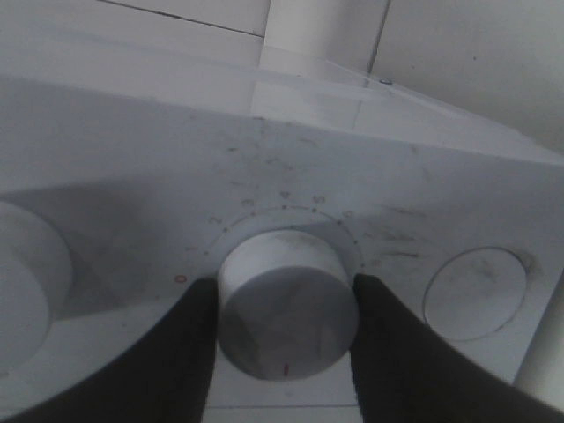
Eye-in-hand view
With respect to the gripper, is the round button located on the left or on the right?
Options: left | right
right
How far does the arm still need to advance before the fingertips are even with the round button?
1.7 cm.
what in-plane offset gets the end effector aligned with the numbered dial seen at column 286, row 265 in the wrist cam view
0.1 cm right, 2.0 cm up.
